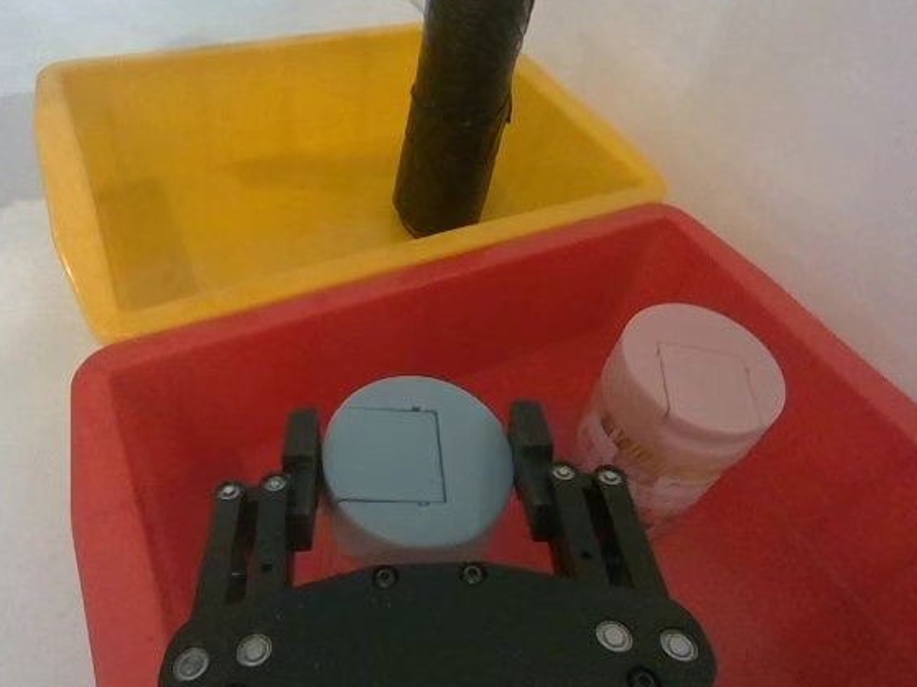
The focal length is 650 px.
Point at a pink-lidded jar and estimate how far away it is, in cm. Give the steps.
Position in the image: (684, 401)
Endpoints: (616, 346), (735, 462)
Size in pixels = sqrt((735 - 616)^2 + (462 - 346)^2) = 166 px
Actual size: about 4.7 cm
Distance = focal length * actual size / size in pixels = 650 * 4.7 / 166 = 18.4 cm
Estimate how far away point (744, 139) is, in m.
0.301
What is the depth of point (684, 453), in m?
0.185
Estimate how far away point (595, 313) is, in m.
0.290
